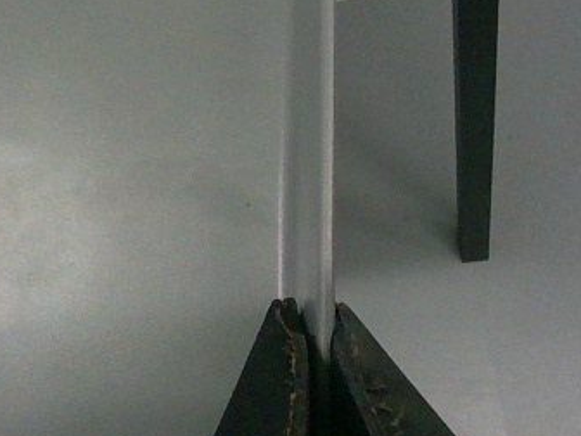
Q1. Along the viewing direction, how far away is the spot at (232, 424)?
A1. 7.4 cm

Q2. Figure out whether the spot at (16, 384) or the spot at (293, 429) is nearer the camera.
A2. The spot at (293, 429)

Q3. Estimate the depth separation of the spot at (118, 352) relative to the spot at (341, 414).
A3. 2.9 cm

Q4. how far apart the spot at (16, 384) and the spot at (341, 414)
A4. 5.9 cm

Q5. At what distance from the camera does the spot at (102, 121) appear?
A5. 12.0 cm

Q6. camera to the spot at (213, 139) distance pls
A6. 11.7 cm

